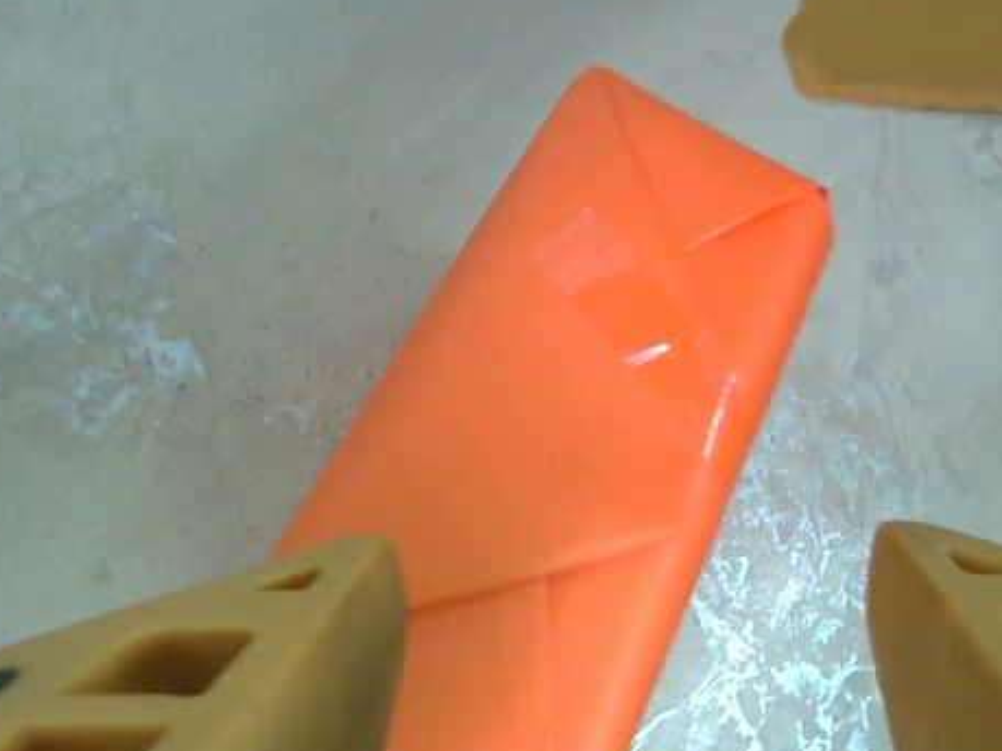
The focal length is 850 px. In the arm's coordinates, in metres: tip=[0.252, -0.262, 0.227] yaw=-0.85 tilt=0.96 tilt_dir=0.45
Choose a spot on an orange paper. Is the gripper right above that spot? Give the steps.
Orange paper: pixel (546, 446)
Where the gripper would land: (504, 600)
Offset right in the picture ~ 0.007 m
Offset up in the picture ~ 0.027 m
Picture right, in the arm's axes = (cos(yaw), sin(yaw)) = (cos(-0.85), sin(-0.85)) = (0.660, -0.751)
Picture up, in the arm's axes = (-sin(yaw), cos(yaw)) = (0.751, 0.660)
Move = offset right * picture right + offset up * picture up = 0.007 * (0.660, -0.751) + 0.027 * (0.751, 0.660) = (0.025, 0.013) m
New position = tip + move = (0.252, -0.262) + (0.025, 0.013) = (0.277, -0.249) m
Distance to move = sqrt(0.025**2 + 0.013**2) = 0.028 m
Lined up (within 0.02 m)? 0.028 >= 0.02, so no
